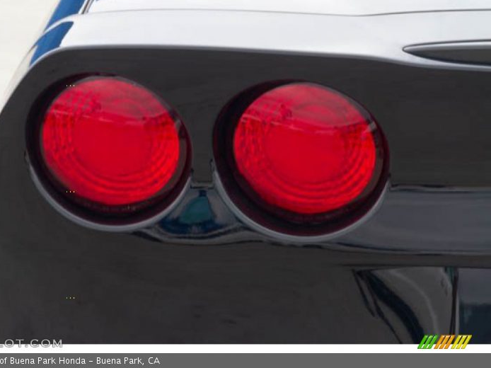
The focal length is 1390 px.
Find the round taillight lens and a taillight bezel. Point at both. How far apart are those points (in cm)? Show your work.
Round taillight lens: pixel (306, 153), depth ~ 122.9 cm
Taillight bezel: pixel (276, 214), depth ~ 124.8 cm
Difference across the image ~ 6.0 cm
Depth difference = 124.8 - 122.9 = 1.9 cm
Total distance = sqrt(difference across the image**2 + depth difference**2) = sqrt(6.0**2 + 1.9**2) = 6.3 cm
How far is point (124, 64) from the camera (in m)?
1.19
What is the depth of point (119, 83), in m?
1.22
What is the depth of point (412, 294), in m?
1.23
